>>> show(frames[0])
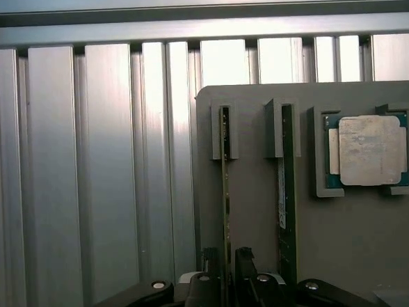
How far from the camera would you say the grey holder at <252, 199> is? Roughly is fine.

7 in

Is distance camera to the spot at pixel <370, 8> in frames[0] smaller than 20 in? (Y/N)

Y

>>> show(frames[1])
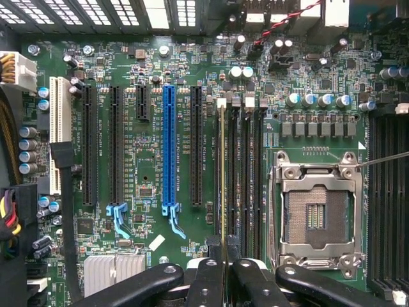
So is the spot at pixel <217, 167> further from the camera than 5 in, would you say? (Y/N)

Y

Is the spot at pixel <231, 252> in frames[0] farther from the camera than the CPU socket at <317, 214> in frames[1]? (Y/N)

N

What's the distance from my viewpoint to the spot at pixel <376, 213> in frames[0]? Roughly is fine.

7 in

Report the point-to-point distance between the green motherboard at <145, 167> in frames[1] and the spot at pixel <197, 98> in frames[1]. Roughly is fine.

3 in

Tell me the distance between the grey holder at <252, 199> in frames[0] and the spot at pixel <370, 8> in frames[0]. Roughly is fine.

6 in

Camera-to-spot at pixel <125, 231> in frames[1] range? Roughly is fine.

8 in

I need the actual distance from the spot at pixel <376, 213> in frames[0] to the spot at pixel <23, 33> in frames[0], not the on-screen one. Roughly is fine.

11 in

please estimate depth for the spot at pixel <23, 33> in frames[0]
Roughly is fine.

8 in

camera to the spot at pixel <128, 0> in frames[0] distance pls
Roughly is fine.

8 in

